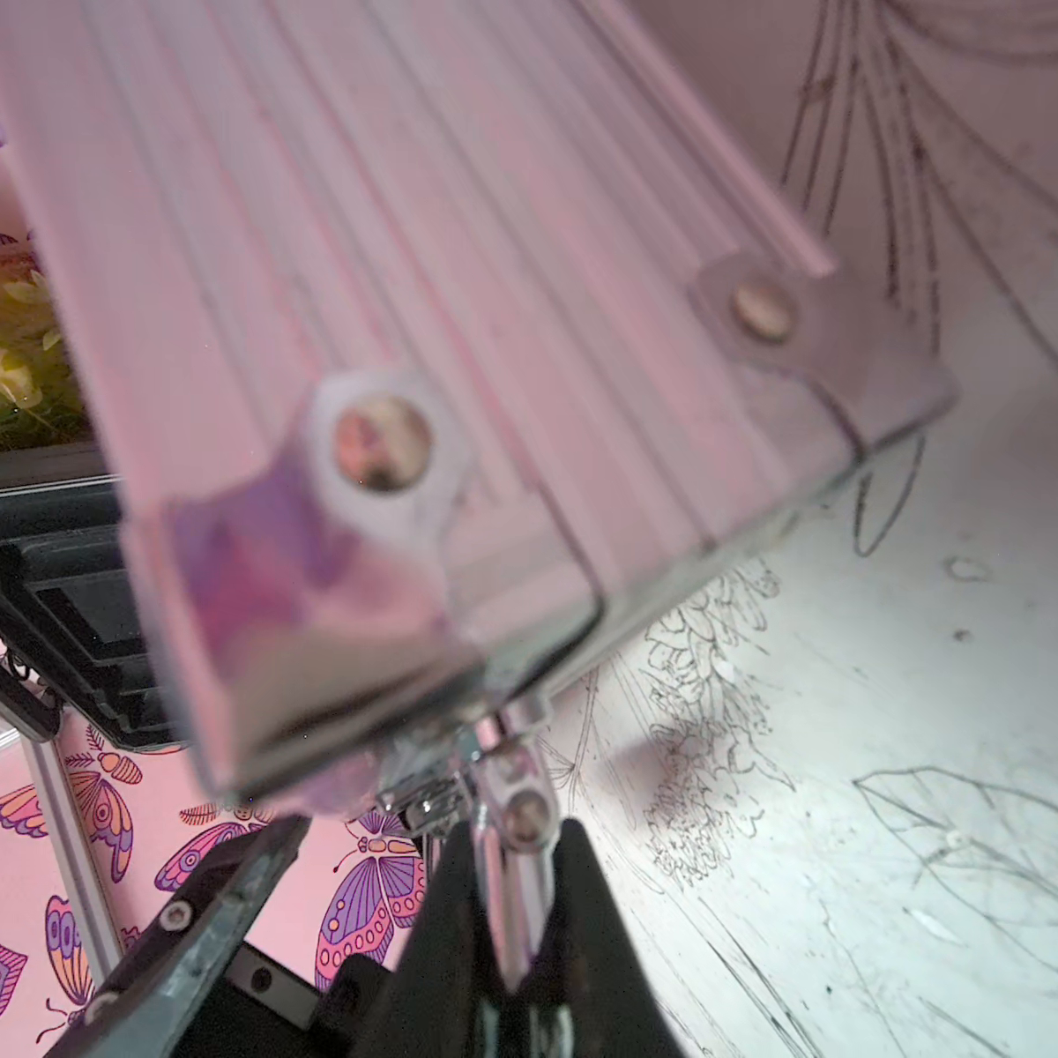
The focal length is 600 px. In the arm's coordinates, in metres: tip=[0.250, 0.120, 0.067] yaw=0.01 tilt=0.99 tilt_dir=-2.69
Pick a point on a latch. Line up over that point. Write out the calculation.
Latch: at (491, 794)
Going straight down, the gripper lands at: (761, 651)
Offset right in the picture ≈ -0.002 m
Offset up in the picture ≈ 0.028 m (as if seen from straight overhead; perspective puts the point's pixel below the landing spot)
Picture right, in the arm's axes = (cos(yaw), sin(yaw)) = (cos(0.01), sin(0.01)) = (1.000, 0.010)
Picture up, in the arm's axes = (-sin(yaw), cos(yaw)) = (-0.010, 1.000)
Move = offset right × picture right + offset up × picture up = -0.002 × (1.000, 0.010) + 0.028 × (-0.010, 1.000) = (-0.002, 0.028) m
Goal = tip + move = (0.250, 0.120) + (-0.002, 0.028) = (0.248, 0.148) m
Distance to move = √((-0.002)² + 0.028²) = 0.028 m
Already lined up (within 0.02 m)? 0.028 ≥ 0.02, so no
